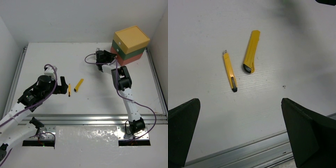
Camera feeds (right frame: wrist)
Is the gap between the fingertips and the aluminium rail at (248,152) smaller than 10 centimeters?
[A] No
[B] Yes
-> A
